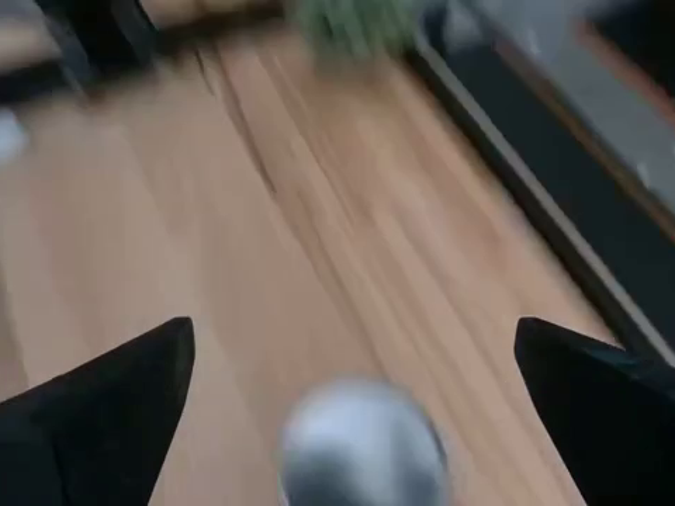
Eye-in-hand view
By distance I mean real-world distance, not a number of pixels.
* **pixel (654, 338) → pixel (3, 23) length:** 0.918 m
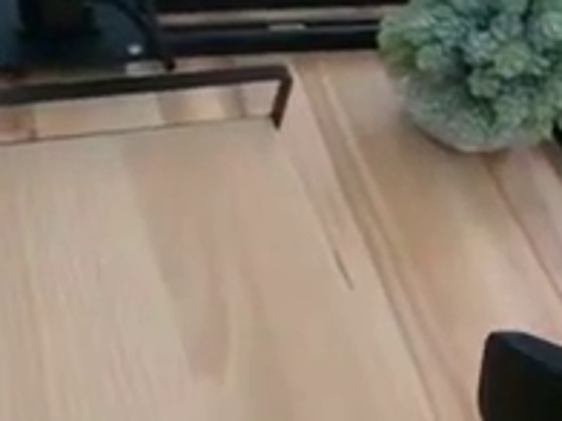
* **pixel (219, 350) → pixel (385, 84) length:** 0.417 m
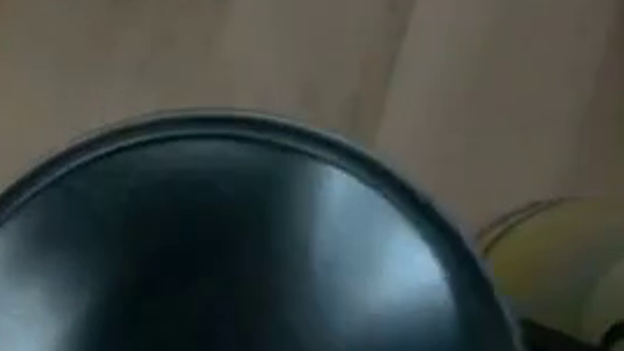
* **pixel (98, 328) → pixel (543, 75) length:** 0.148 m
